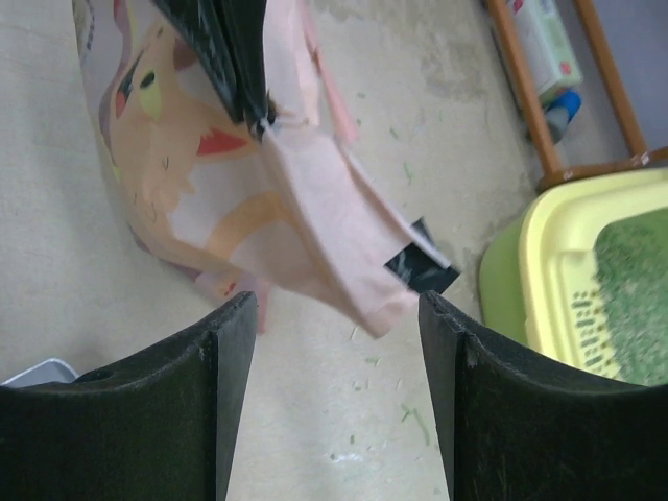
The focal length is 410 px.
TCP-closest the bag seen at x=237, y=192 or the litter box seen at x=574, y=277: The bag.
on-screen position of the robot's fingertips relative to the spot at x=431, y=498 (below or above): Above.
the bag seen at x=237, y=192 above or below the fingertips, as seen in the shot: Above.
